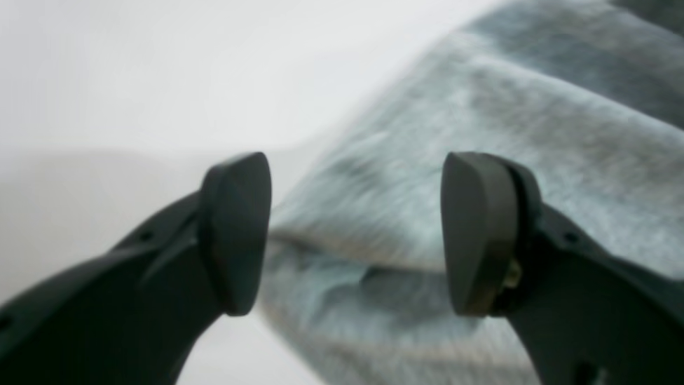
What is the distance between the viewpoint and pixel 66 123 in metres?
0.190

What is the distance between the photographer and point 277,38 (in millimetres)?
166

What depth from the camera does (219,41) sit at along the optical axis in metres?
0.171

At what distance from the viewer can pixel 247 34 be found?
0.169 m

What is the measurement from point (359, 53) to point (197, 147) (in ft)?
0.279

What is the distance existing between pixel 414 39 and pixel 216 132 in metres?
0.096

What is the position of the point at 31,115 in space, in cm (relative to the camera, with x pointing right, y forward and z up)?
(-14.9, 19.2, 3.7)

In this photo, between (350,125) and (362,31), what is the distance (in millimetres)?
39

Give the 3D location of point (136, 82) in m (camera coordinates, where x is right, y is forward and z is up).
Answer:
(-0.094, 0.182, 0.051)

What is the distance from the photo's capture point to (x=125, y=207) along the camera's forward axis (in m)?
0.191

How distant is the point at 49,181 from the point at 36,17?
0.077m

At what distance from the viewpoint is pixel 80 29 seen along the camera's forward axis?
0.605ft

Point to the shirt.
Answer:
(540, 153)

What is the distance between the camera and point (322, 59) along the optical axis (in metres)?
0.164

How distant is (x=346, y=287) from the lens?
17.3 cm
